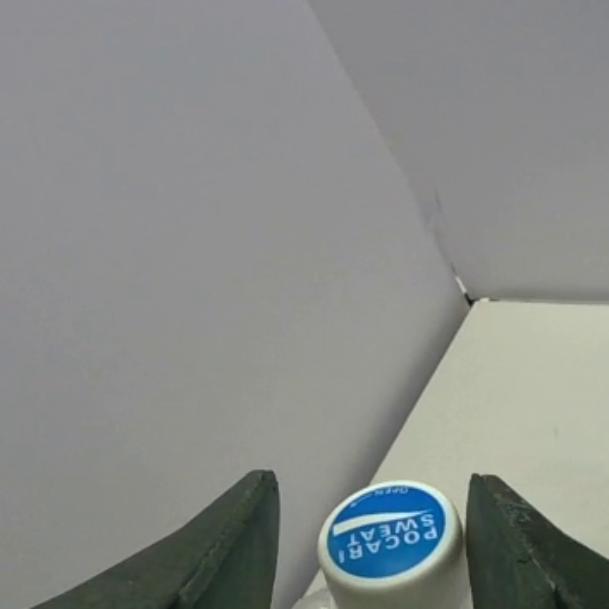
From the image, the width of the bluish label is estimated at 24 millimetres.
